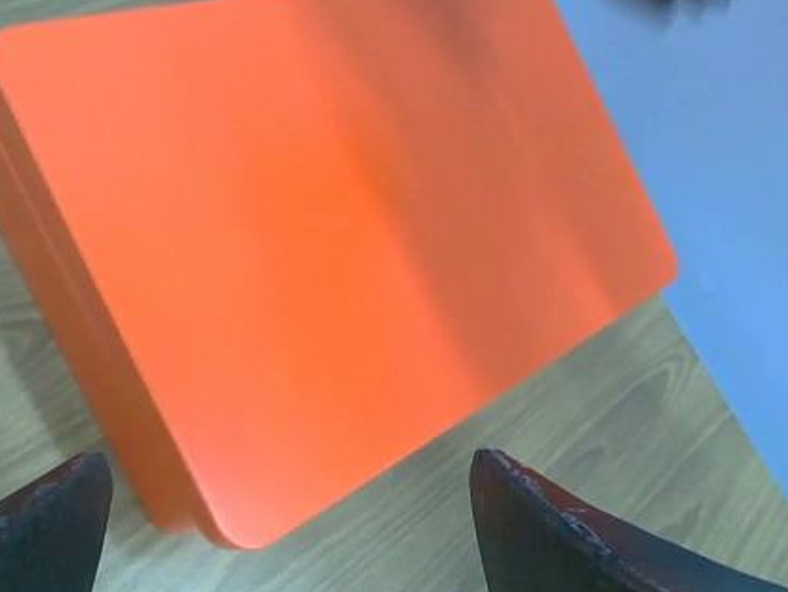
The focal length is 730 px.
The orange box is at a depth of 28.9 cm.
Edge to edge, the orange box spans 19.8 cm.
